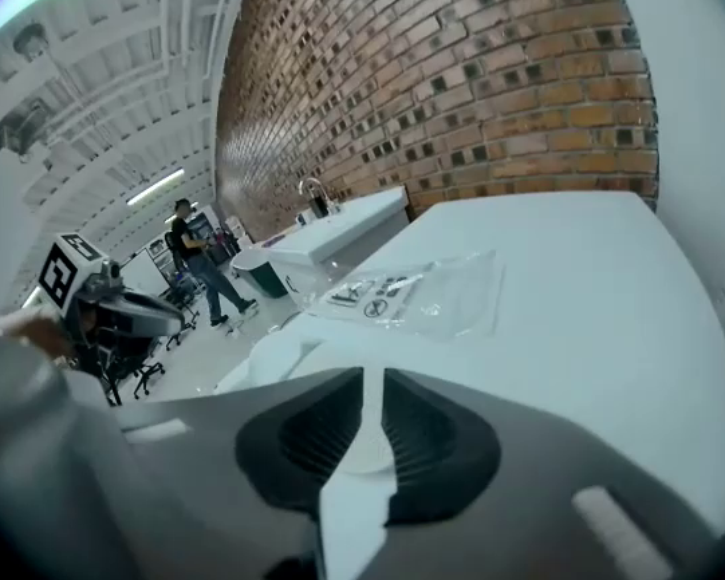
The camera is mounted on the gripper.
- What's the range from the camera to point <453, 355>?
[A] 19.9 cm
[B] 42.6 cm
[C] 193.7 cm
[D] 90.8 cm
- A
- Give me the depth of point <224, 346>.
[A] 60.2 cm
[B] 91.1 cm
[C] 137.8 cm
[D] 208.6 cm
- D
- whats closer to the camera point <513, 131> or point <249, 137>
[A] point <249, 137>
[B] point <513, 131>
- B
- How far does point <197, 200> sit from point <249, 137>?
[A] 646.1 cm
[B] 425.4 cm
- B
- I'd like to know which is nearer the camera: point <197, 200> or point <555, 292>.
[A] point <197, 200>
[B] point <555, 292>
- B
